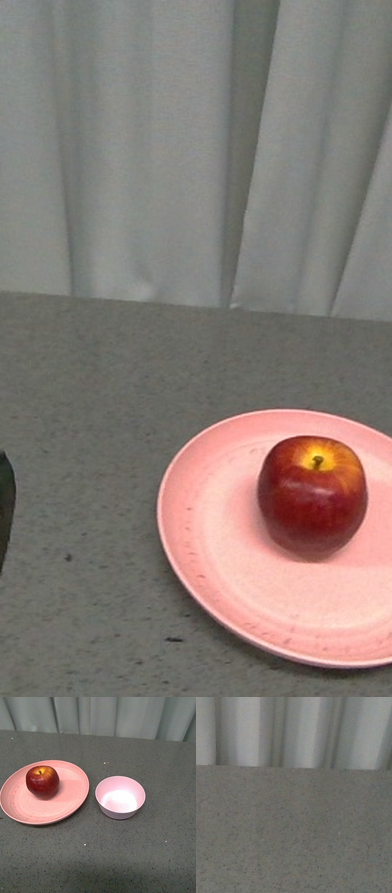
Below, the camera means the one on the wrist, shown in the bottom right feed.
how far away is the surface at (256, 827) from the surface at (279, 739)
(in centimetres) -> ~25.6 centimetres
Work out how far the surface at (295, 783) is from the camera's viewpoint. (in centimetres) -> ~66.2 centimetres
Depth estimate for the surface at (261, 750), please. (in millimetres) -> ~698 millimetres
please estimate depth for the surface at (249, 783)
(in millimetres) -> ~643 millimetres
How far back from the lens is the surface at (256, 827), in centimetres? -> ~53.9 centimetres
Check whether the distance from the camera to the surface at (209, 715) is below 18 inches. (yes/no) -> no
